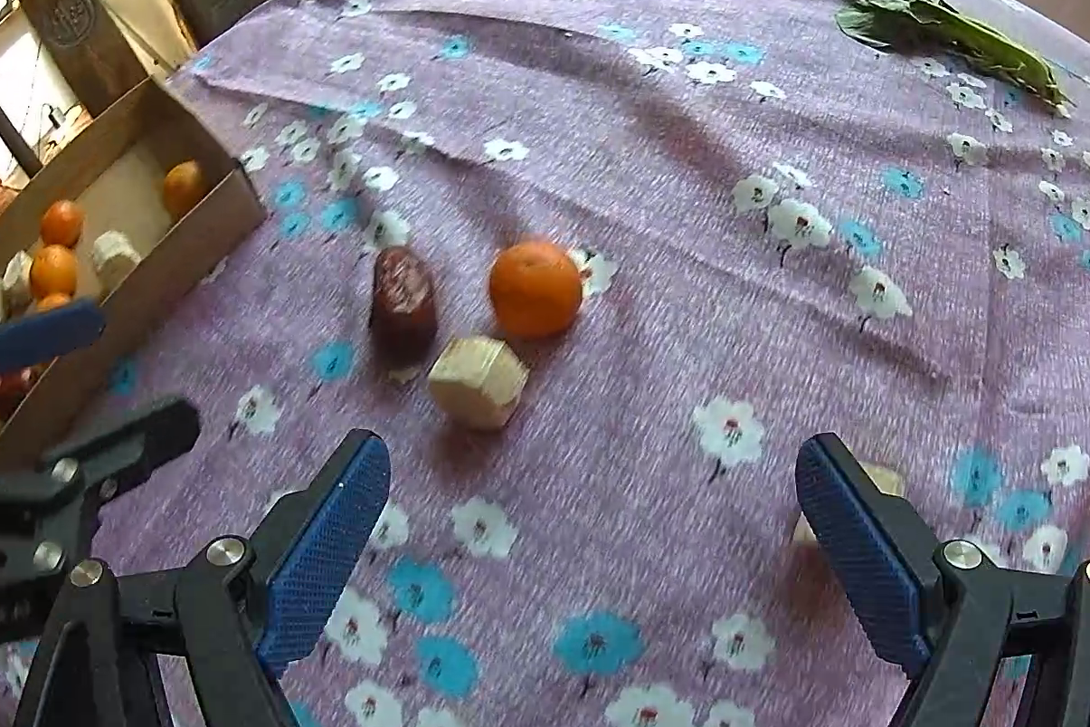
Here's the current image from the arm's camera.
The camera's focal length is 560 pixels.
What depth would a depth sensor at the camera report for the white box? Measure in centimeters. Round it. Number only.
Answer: White box not visible.
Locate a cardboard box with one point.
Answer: column 175, row 246
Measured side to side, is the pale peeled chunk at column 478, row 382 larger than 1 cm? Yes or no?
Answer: Yes.
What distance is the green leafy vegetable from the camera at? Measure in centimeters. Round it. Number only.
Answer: 30
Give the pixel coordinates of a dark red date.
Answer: column 403, row 301
